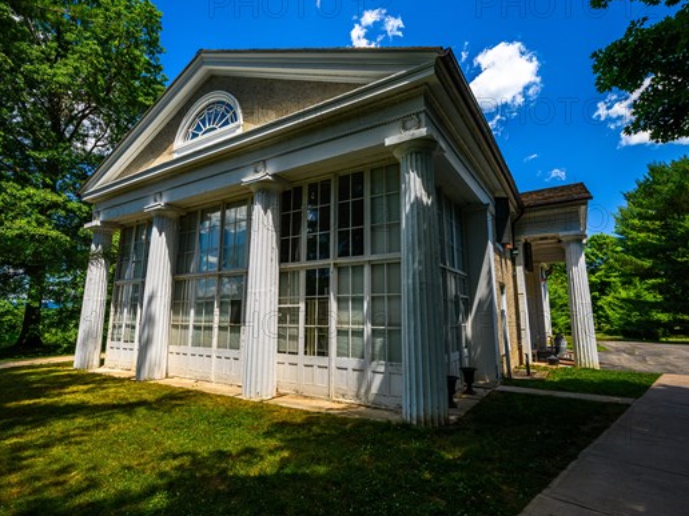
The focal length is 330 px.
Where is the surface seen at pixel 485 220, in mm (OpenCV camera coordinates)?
(3693, -990, 8670)

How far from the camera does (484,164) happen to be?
323 inches

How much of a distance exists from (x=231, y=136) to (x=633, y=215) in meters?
27.0

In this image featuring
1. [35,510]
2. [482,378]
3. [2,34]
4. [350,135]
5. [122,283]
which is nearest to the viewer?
[35,510]

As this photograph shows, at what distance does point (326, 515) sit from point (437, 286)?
11.1 feet

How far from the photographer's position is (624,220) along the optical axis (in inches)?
927

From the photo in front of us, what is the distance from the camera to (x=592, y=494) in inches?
120

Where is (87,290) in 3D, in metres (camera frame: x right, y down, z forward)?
(-8.29, 1.02, 10.46)

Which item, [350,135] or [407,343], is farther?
[350,135]

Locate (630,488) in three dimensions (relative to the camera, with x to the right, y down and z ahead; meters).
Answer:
(2.67, 2.15, 3.13)

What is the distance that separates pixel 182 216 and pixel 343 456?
26.8 feet

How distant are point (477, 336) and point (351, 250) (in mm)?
4119

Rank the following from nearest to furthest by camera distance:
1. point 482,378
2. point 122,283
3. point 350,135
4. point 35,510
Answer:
point 35,510, point 350,135, point 482,378, point 122,283

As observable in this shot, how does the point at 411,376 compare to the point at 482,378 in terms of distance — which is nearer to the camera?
the point at 411,376

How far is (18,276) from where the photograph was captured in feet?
24.2

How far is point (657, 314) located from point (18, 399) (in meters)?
29.1

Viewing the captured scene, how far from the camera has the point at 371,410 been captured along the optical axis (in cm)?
583

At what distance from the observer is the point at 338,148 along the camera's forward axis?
243 inches

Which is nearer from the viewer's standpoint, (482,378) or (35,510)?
(35,510)

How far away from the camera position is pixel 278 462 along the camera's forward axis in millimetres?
3780

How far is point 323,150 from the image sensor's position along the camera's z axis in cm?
631

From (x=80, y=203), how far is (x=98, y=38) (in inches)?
264

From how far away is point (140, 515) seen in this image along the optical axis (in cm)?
274
